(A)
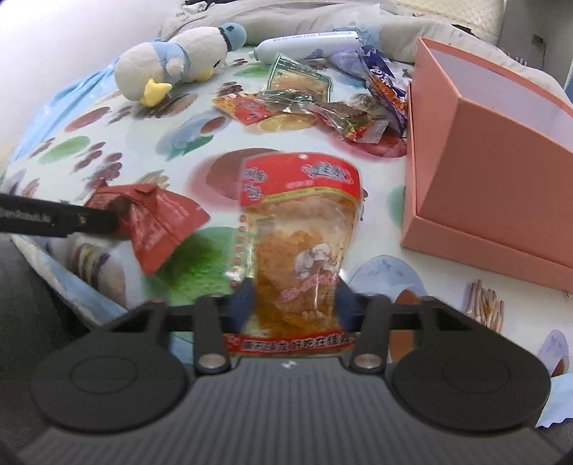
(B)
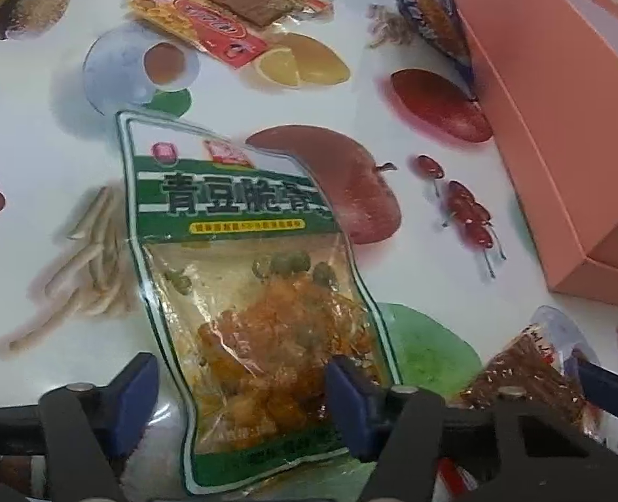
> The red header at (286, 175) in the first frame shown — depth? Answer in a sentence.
The camera sees the red header at (286, 175) in the first frame shown at a depth of 17.9 centimeters.
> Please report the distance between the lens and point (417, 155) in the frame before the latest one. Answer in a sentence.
Along the camera's viewing axis, point (417, 155) in the frame before the latest one is 21.2 centimeters out.
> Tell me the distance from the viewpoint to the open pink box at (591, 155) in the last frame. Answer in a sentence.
The scene depth at the open pink box at (591, 155) in the last frame is 24.7 centimeters.
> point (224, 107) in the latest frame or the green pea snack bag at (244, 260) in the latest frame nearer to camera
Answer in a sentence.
Between point (224, 107) in the latest frame and the green pea snack bag at (244, 260) in the latest frame, the one closer to the camera is the green pea snack bag at (244, 260) in the latest frame.
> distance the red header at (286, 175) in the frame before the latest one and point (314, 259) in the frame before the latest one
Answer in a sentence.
From the red header at (286, 175) in the frame before the latest one to point (314, 259) in the frame before the latest one it is 6.7 centimeters.
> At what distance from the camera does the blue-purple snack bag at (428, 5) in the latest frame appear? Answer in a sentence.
Looking through the camera, the blue-purple snack bag at (428, 5) in the latest frame is about 36.0 centimeters away.
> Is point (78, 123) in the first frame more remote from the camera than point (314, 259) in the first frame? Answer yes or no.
Yes.
